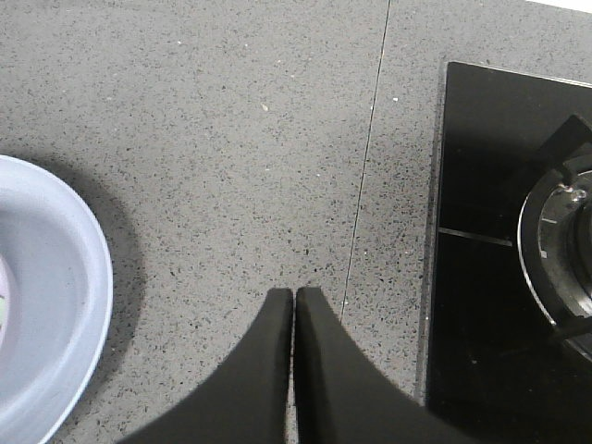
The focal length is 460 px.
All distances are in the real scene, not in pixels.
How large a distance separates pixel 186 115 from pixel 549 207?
0.975 ft

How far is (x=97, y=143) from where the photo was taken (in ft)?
1.198

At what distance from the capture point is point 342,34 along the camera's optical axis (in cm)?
43.8

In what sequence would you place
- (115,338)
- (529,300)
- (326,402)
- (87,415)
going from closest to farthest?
1. (326,402)
2. (87,415)
3. (115,338)
4. (529,300)

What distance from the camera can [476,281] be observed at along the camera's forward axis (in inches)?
13.05

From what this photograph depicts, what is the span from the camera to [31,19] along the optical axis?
419 millimetres

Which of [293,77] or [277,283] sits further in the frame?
[293,77]

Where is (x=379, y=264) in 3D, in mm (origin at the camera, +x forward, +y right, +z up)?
(336, 60, -41)

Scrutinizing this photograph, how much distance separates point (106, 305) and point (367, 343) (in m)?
0.170

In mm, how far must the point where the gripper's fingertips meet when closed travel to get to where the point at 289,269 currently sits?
210

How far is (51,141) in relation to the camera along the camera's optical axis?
1.192 feet

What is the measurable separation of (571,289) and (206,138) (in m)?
0.293

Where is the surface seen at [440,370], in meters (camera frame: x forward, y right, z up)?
(0.303, 0.093, -0.107)

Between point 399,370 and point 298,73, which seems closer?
point 399,370

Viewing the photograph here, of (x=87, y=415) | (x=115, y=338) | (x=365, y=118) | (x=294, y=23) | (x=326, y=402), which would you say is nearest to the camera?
(x=326, y=402)

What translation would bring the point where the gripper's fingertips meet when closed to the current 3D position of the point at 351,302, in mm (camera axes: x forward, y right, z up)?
(201, 38, -37)

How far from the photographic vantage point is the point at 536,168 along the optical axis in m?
0.378

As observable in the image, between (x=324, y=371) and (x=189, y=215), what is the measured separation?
27.9 centimetres

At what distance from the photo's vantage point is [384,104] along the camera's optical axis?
1.324 ft

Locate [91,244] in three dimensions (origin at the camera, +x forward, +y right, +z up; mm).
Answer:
(305, -138, -24)

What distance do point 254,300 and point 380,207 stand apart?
12.1 cm

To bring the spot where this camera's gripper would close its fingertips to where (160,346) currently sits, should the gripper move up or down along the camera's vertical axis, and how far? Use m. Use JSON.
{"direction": "down", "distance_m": 0.060}

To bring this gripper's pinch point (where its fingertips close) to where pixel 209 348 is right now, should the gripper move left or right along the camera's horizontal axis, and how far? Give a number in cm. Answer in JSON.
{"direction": "left", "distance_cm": 5.8}

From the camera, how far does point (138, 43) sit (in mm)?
415

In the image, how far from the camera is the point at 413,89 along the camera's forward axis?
1.358 ft

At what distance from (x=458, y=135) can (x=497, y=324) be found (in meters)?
0.159

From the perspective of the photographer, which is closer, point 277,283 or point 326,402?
point 326,402
